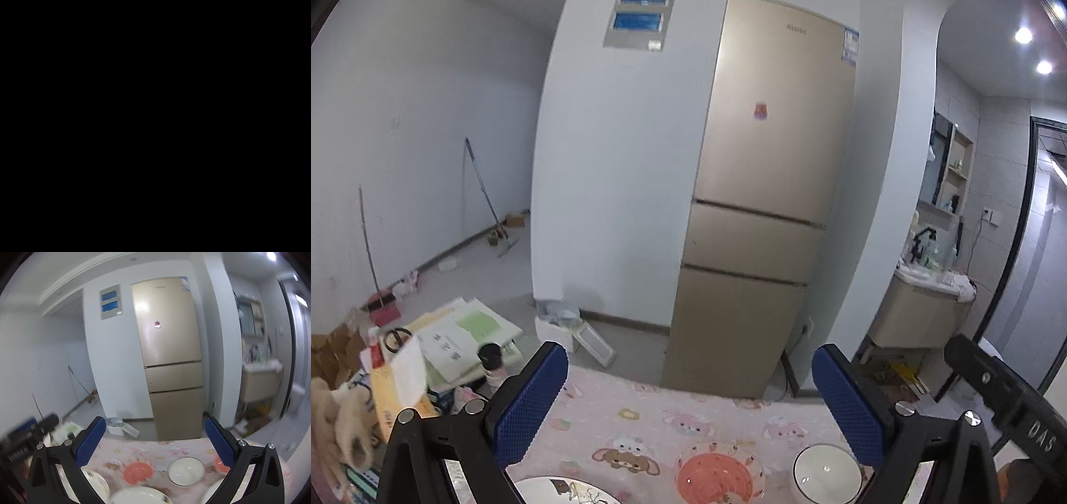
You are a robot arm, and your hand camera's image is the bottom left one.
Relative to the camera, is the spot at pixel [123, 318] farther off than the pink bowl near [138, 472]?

yes

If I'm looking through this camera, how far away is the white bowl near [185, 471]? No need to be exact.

12 inches

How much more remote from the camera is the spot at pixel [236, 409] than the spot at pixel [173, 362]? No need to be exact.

7 inches

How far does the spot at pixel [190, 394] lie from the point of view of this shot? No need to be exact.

42 inches

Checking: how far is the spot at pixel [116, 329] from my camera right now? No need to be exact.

55 inches

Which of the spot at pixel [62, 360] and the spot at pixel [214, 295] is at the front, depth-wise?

the spot at pixel [214, 295]

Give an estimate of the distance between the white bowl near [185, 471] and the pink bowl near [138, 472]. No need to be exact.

6 inches

